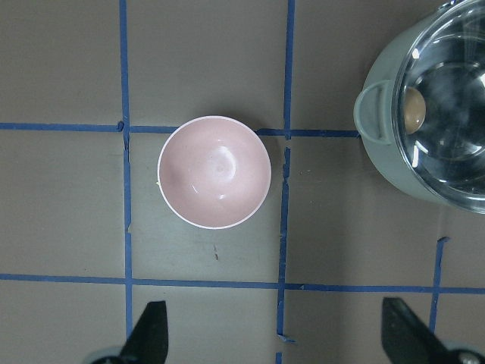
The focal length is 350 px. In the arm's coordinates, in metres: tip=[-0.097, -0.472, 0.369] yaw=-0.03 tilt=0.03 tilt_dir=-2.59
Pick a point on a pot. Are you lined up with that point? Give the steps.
Pot: pixel (377, 145)
Where the gripper would land: (259, 197)
Offset right in the picture ~ 0.147 m
Offset up in the picture ~ 0.069 m
Picture right, in the arm's axes = (cos(yaw), sin(yaw)) = (cos(-0.03), sin(-0.03)) = (1.000, -0.030)
Picture up, in the arm's axes = (-sin(yaw), cos(yaw)) = (0.030, 1.000)
Move = offset right * picture right + offset up * picture up = 0.147 * (1.000, -0.030) + 0.069 * (0.030, 1.000) = (0.149, 0.065) m
New position = tip + move = (-0.097, -0.472) + (0.149, 0.065) = (0.052, -0.407) m
Distance to move = sqrt(0.149**2 + 0.065**2) = 0.163 m
Lined up (within 0.02 m)? 0.163 >= 0.02, so no
